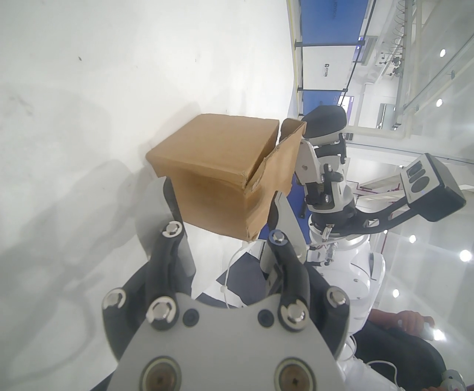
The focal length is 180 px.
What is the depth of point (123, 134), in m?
0.11
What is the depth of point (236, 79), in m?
0.24
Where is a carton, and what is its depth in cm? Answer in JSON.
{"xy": [219, 162], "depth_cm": 11.4}
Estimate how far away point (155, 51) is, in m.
0.12
